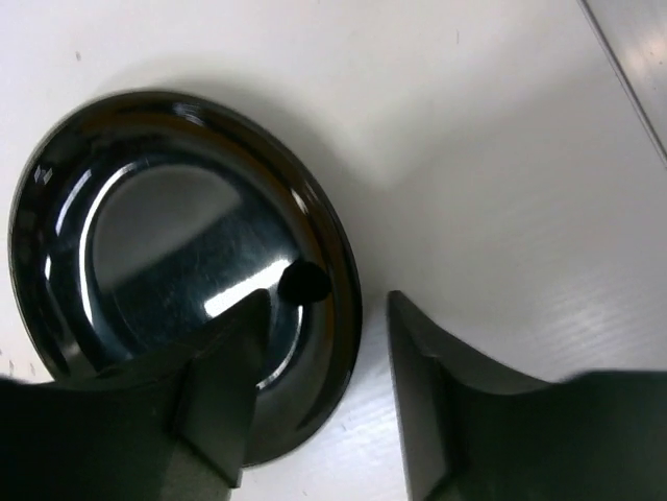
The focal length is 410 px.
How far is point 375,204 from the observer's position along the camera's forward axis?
0.142m

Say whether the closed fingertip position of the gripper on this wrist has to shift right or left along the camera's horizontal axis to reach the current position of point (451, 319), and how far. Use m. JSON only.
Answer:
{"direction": "right", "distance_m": 0.044}

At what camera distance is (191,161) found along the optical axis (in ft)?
0.467

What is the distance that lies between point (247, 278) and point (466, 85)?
98mm

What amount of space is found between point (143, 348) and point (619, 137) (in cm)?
18.7

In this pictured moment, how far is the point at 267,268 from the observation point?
146 mm

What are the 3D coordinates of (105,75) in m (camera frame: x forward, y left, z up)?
(0.156, 0.091, 0.066)

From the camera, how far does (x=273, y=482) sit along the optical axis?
0.595ft

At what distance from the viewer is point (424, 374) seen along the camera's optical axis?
81 mm

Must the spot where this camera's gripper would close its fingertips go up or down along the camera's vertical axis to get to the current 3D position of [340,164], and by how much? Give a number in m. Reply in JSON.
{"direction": "up", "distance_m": 0.048}

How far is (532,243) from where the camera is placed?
0.132m

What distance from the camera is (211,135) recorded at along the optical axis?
13.2cm

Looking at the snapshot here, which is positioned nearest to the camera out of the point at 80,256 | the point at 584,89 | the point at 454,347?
the point at 454,347

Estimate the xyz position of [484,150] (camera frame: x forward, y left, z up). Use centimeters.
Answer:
(13.0, -4.5, 3.1)

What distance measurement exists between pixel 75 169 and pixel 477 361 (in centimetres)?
15.4

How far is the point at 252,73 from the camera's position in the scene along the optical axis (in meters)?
0.142

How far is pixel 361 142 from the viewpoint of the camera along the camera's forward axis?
0.138 meters

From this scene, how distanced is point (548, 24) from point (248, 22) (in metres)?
0.095

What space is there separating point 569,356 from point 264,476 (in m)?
0.137

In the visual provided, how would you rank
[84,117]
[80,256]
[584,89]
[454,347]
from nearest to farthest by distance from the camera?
[454,347] → [584,89] → [84,117] → [80,256]

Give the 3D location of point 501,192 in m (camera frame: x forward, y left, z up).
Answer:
(0.131, -0.051, 0.018)

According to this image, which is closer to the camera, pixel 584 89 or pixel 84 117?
pixel 584 89

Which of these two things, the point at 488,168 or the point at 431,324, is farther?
the point at 488,168

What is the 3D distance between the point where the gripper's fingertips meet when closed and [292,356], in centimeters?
2.4

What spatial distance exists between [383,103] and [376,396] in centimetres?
10.8

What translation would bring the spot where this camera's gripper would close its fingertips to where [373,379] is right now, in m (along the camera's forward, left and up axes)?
(0.008, -0.018, -0.032)

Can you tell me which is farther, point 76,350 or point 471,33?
point 76,350
